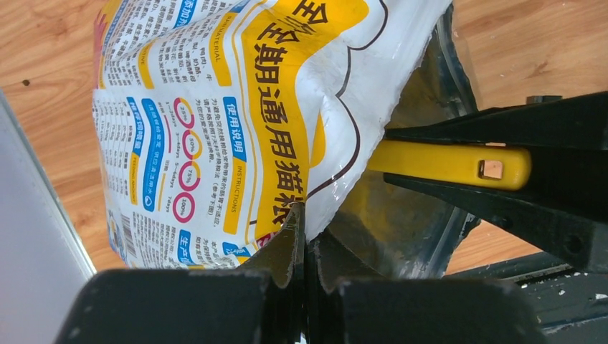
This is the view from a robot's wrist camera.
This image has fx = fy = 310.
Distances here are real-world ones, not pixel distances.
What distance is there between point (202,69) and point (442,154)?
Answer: about 0.14 m
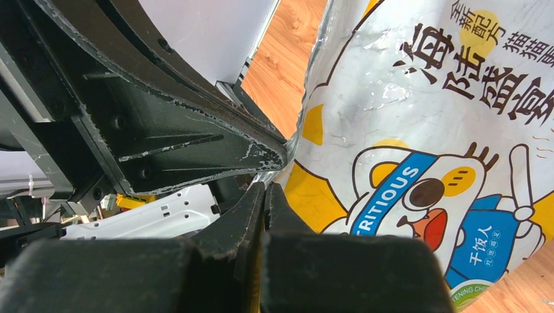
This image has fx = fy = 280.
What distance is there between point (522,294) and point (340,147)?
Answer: about 0.29 m
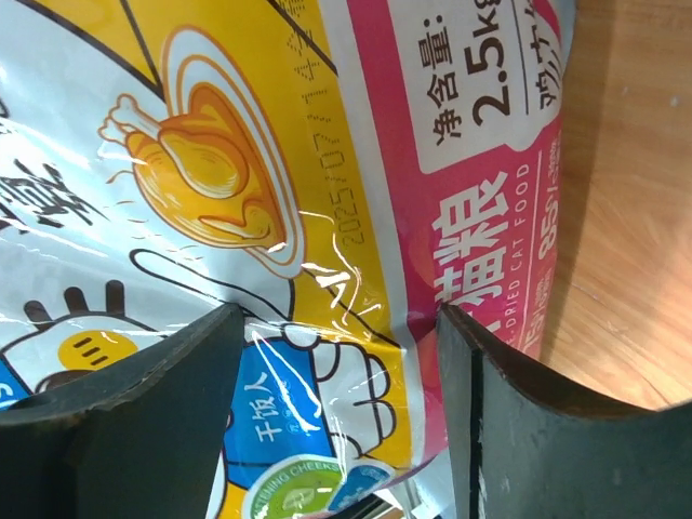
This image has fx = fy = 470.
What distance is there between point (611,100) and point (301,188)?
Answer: about 0.11 m
